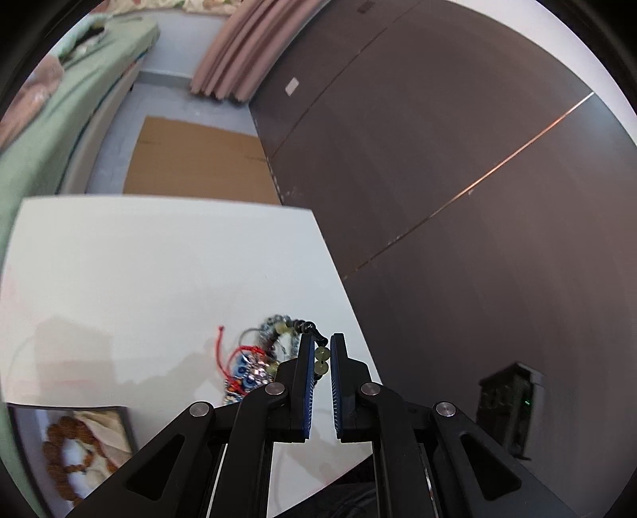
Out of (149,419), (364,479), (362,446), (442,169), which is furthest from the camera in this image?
(442,169)

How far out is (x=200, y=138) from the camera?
0.93m

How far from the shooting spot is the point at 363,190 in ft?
2.38

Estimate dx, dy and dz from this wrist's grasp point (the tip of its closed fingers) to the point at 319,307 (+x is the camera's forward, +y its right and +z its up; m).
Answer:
(0.173, -0.001, -0.003)

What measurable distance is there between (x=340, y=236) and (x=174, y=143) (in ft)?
2.75

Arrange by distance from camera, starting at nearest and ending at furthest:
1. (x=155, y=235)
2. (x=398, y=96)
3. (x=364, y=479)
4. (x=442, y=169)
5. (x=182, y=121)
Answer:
(x=155, y=235), (x=364, y=479), (x=442, y=169), (x=398, y=96), (x=182, y=121)

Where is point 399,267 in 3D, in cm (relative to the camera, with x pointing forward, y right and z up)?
(65.2, 21.7, 2.5)

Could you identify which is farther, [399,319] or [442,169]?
[399,319]

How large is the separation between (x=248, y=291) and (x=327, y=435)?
0.585ft

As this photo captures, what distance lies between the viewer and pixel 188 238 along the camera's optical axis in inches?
9.34

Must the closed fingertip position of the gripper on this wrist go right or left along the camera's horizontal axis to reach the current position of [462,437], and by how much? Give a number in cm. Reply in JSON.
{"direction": "right", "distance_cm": 4.2}

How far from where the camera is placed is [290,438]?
2.58 inches

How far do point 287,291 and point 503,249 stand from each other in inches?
19.12

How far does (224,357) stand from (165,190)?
0.79m

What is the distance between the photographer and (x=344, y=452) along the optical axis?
0.725ft

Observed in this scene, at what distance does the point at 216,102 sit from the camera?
3.754 ft

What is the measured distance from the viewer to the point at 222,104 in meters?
1.16

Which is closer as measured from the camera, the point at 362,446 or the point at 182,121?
the point at 362,446

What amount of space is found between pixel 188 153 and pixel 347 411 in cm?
112.5

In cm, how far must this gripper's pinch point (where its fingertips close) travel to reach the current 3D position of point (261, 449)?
8.1

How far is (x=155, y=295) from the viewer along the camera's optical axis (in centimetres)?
19.0

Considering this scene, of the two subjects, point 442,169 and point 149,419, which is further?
point 442,169

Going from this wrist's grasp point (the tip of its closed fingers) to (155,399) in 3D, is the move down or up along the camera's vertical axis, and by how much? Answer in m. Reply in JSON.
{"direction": "down", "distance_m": 0.066}

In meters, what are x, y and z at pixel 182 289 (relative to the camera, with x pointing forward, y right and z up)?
(0.210, -0.133, -0.012)

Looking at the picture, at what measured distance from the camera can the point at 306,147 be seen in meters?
0.91

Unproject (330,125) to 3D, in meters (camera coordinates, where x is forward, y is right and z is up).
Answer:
(0.807, 0.039, 0.578)

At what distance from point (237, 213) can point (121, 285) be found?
17.1 cm
